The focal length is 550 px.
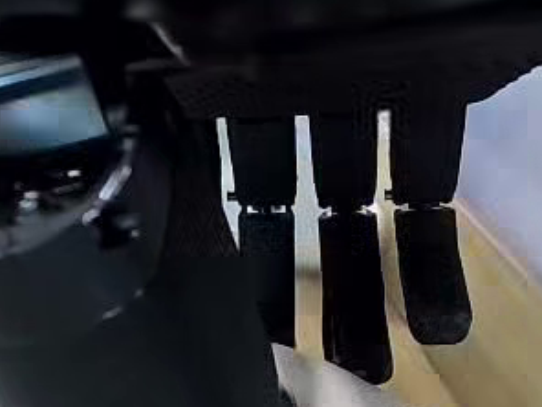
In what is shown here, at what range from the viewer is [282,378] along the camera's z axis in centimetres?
9.4

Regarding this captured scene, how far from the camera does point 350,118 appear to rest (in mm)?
128

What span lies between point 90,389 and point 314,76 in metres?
0.04

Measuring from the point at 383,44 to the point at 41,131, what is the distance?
3.6 centimetres

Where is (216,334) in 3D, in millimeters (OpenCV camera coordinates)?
(-6, 16, 65)

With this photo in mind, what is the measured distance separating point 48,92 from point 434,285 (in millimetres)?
112

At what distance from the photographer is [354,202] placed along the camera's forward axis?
15.2 centimetres

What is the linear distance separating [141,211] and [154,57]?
0.02m

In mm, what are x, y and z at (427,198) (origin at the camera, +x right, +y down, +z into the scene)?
(43, -1, 150)

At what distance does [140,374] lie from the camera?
0.06m

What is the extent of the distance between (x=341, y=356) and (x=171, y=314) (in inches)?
3.62

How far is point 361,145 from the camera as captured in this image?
5.44 inches

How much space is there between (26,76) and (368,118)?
8.7 centimetres

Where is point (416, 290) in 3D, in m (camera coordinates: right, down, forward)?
(0.038, 0.023, 0.143)

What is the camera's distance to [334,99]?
0.08 meters

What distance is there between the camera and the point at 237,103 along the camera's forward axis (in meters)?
0.08

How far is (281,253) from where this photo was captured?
15.0 cm

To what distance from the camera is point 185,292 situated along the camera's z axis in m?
0.06
